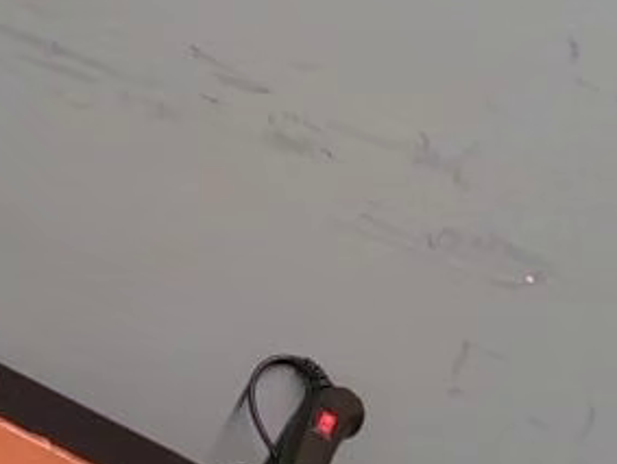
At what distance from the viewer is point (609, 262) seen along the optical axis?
0.378 meters

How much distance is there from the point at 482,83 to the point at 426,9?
0.038 metres

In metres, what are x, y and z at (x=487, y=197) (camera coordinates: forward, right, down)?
(0.381, 0.074, -0.014)

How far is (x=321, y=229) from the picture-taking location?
1.296ft

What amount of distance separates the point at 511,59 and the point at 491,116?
2.3 cm

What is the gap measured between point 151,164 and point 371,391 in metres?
0.148

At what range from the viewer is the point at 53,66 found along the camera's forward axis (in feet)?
1.313

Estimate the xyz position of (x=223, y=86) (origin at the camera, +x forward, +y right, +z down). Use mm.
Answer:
(389, -39, -64)

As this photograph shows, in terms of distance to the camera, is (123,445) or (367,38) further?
(123,445)

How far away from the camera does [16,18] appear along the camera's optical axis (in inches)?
15.69

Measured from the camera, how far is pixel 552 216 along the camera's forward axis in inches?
14.89

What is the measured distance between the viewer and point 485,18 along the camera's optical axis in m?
0.366

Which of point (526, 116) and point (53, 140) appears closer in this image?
point (526, 116)

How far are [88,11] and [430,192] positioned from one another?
172 millimetres

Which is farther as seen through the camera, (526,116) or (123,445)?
(123,445)

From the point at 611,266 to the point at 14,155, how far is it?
277 mm

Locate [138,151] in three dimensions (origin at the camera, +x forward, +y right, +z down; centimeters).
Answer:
(40.2, -8.0, -3.7)

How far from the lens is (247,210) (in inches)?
15.70

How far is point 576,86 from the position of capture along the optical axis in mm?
366

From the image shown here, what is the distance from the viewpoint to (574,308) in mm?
384

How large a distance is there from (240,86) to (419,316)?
0.130m
